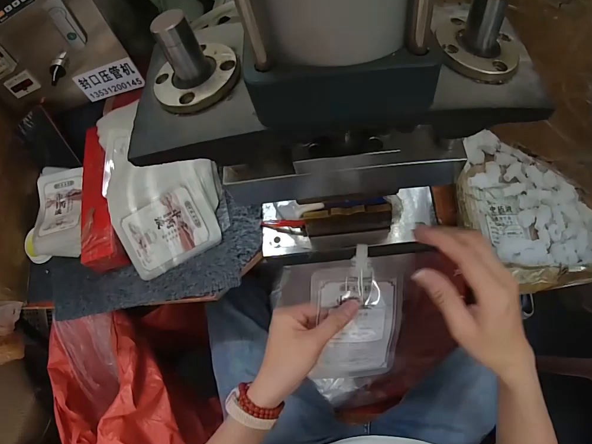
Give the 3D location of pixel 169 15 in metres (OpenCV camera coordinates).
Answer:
(-0.067, -0.110, 0.163)

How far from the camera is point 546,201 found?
1.261 feet

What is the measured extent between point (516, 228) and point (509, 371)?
21.6 cm

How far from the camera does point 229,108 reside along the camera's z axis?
0.196 m

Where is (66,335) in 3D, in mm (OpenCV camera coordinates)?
(-498, 236, 644)

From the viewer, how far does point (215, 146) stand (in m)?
0.192

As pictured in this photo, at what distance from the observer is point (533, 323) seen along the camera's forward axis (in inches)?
37.86

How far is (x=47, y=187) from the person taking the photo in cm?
49.8

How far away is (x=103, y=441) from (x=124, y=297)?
282mm

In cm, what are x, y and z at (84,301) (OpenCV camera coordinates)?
(-31.2, 11.3, 46.2)

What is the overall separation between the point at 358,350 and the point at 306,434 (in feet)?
0.777

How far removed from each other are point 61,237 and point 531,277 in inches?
24.73

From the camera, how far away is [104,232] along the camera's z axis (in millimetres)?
446

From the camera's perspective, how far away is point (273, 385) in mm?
327

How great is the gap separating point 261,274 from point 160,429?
35.7 centimetres

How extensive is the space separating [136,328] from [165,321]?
0.095 metres

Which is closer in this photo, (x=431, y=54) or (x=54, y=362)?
(x=431, y=54)

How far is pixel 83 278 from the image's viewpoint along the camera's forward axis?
1.576 feet

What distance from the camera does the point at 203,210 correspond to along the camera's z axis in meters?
0.461
